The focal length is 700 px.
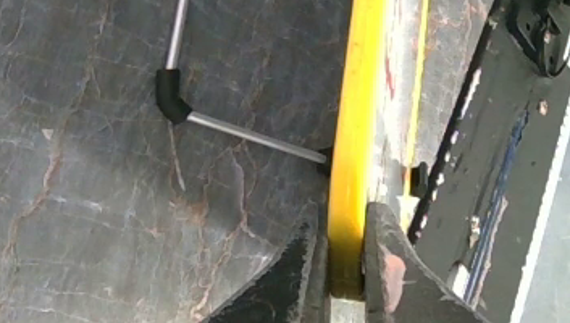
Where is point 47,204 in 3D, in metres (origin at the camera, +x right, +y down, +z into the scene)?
(-0.093, 0.017, 0.289)

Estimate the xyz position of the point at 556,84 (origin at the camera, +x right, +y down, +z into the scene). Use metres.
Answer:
(0.224, -0.063, 0.553)

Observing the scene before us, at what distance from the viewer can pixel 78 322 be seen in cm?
29.4

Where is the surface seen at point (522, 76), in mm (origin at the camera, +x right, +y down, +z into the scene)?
(184, -65, 521)

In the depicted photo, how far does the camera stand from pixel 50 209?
28.9cm

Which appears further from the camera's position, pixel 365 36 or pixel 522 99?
pixel 522 99

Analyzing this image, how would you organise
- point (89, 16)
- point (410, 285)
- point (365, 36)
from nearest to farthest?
point (410, 285) → point (365, 36) → point (89, 16)

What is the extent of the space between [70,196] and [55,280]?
0.03 metres

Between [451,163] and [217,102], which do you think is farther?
[451,163]

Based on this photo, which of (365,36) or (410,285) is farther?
(365,36)

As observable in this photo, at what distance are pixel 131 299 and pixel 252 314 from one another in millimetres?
231

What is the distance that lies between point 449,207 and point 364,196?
0.35 m

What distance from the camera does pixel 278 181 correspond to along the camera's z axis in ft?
1.20

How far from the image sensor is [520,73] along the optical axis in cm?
52.2

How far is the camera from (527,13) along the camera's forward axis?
0.52 m

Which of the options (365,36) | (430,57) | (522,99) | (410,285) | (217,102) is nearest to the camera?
(410,285)

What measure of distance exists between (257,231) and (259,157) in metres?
0.04

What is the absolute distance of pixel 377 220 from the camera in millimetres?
125

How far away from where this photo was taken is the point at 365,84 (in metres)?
0.12

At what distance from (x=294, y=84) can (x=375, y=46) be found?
0.25 meters

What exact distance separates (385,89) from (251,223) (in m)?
0.22

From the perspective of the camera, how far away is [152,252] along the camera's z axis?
316 millimetres

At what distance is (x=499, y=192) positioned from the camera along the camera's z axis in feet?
1.61
